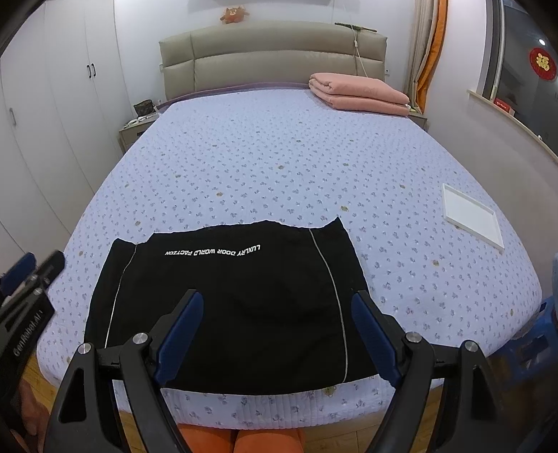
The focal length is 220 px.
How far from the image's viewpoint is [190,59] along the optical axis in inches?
51.65

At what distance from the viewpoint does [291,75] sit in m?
1.47

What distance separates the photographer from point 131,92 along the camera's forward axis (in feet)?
5.01

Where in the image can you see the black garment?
[226, 311]

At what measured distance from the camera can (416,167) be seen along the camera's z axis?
0.80 metres

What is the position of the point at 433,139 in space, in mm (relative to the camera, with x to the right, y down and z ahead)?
(957, -553, 1058)

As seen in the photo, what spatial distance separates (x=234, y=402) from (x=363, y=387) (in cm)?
23.2

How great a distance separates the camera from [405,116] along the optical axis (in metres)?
1.27

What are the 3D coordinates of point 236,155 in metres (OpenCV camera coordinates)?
(-0.162, -0.272, 0.804)

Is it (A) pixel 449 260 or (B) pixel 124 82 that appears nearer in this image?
(A) pixel 449 260

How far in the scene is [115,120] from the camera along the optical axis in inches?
57.21

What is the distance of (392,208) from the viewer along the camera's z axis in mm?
616

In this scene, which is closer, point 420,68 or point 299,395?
point 299,395

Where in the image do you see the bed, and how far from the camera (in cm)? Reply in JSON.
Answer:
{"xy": [280, 167], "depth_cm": 74.5}

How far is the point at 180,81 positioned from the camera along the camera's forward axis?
1398 millimetres

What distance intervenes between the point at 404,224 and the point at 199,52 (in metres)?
1.86

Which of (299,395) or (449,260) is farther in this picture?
(449,260)

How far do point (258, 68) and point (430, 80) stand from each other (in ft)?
5.53

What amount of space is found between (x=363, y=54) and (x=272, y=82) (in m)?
0.86
